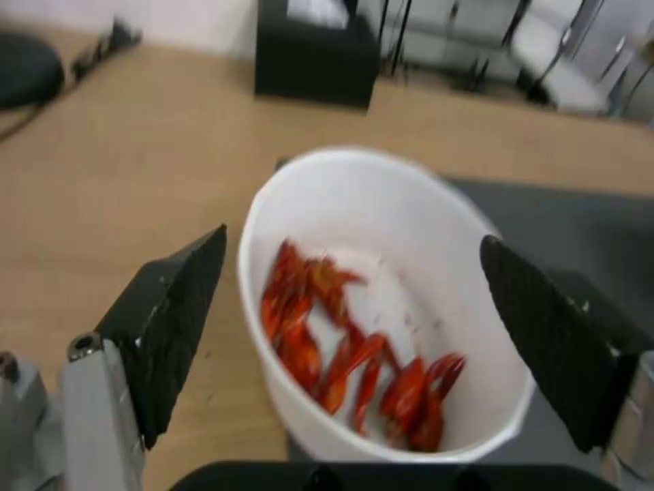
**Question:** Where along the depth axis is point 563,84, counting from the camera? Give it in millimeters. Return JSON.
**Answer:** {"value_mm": 1988}

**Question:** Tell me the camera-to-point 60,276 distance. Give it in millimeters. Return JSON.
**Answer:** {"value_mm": 306}

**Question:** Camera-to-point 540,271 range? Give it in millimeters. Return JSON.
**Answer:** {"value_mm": 94}

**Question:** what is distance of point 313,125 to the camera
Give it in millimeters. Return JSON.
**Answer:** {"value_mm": 537}

